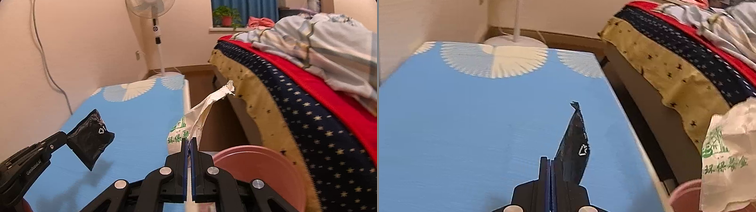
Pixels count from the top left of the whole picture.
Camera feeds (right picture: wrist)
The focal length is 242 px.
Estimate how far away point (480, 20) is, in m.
1.260
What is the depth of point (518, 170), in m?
0.290
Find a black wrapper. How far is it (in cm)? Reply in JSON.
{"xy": [573, 150], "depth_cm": 13.8}
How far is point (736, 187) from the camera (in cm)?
16.3
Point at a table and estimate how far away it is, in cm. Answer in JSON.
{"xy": [394, 142], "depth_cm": 28.3}
